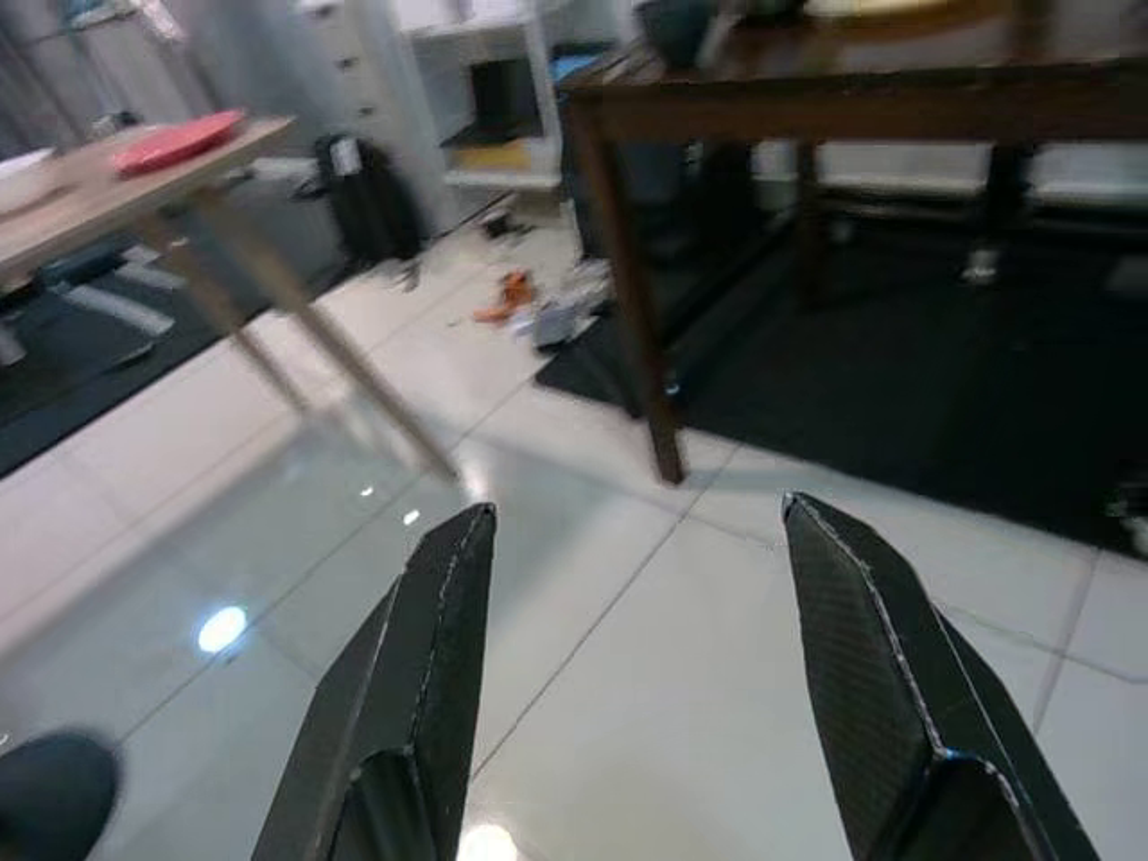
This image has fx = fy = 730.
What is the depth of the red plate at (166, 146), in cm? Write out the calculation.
True size ≈ 18.8 cm
Edges: (113, 163), (241, 124)
Size in pixels = √((241 - 113)² + (163 - 124)²) = 134 px
Distance = focal length × true size / size in pixels = 730 × 18.8 / 134 = 102.4 cm
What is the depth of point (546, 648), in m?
1.007
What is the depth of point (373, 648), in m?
0.078
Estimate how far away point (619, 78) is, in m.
0.836
